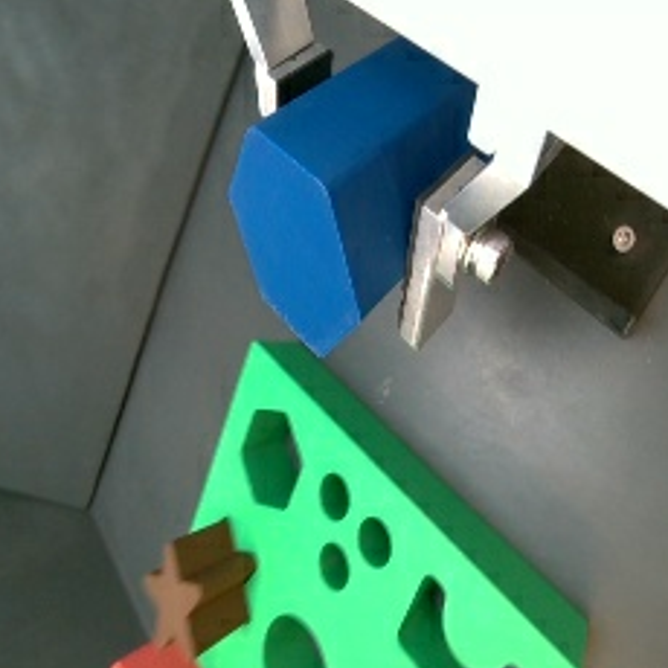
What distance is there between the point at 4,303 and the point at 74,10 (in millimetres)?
208

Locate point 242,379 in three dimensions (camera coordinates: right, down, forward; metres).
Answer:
(-0.064, 0.024, 0.316)

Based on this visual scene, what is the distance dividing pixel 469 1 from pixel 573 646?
0.750 ft

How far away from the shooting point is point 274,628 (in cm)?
30.6

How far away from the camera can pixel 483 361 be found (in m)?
0.277

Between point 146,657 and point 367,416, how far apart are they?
20.5 centimetres

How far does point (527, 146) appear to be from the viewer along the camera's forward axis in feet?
0.302

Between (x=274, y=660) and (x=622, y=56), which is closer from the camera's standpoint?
(x=622, y=56)

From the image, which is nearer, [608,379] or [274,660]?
[608,379]

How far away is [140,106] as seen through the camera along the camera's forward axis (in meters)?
0.382

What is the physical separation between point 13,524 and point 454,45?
554 millimetres

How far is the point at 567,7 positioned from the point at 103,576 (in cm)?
53.4

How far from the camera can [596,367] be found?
0.244 meters

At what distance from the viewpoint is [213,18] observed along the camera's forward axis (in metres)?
0.370

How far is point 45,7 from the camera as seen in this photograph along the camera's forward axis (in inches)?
13.74

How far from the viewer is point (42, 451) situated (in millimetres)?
471

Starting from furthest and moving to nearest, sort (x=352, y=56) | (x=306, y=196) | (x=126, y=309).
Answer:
(x=126, y=309) > (x=352, y=56) > (x=306, y=196)

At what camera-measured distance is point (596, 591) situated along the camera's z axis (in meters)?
0.241

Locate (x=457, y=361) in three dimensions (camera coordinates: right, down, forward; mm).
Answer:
(77, 13, 285)

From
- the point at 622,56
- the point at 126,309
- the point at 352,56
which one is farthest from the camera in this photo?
the point at 126,309

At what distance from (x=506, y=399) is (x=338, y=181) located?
7.93 inches

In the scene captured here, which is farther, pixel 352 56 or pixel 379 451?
pixel 352 56

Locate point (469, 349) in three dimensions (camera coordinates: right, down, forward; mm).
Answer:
(83, 7, 281)
